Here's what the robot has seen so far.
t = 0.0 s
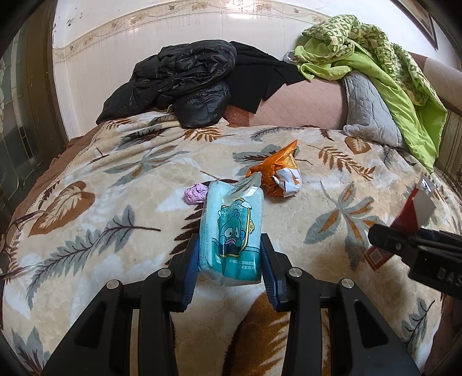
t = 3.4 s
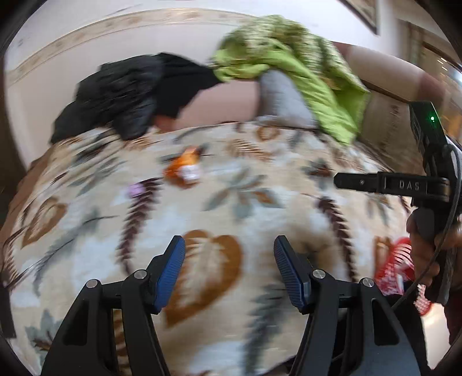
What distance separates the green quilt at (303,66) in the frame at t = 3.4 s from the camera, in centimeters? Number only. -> 61.7
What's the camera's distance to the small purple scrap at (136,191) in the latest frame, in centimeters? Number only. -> 33.0
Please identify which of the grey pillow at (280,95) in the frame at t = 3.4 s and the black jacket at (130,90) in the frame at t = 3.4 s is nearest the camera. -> black jacket
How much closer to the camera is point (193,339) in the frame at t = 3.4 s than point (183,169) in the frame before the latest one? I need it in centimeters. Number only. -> 12.2
